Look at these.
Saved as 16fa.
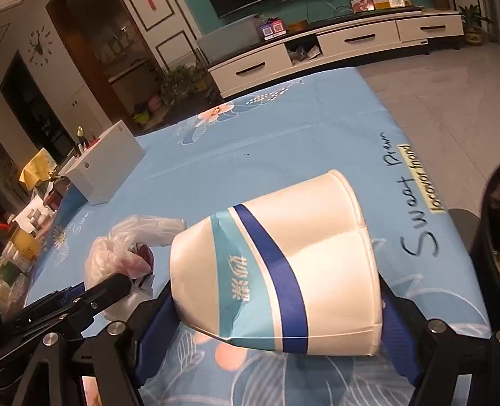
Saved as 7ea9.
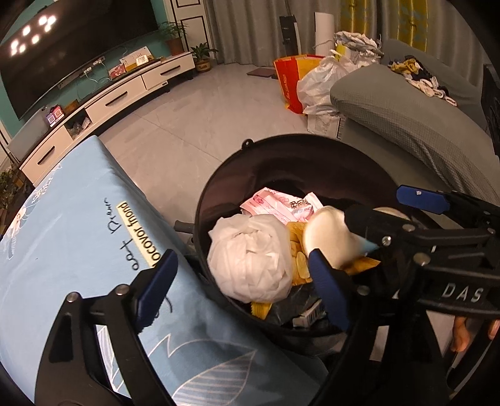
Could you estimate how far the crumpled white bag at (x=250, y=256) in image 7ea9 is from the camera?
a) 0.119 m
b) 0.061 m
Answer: a)
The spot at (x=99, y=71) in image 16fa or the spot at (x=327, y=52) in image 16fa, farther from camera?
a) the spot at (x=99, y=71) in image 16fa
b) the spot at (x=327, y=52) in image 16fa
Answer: a)
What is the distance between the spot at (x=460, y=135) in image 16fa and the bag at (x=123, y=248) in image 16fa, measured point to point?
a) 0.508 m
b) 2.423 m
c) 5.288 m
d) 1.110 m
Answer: d)
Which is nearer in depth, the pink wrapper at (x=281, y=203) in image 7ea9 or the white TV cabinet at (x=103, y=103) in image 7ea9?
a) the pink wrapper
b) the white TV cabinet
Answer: a)
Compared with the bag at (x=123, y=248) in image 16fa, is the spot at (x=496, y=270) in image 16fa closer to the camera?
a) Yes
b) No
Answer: a)
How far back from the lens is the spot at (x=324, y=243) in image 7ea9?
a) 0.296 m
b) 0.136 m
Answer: b)
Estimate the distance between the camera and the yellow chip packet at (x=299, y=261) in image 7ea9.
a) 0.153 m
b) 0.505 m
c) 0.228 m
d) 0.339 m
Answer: a)
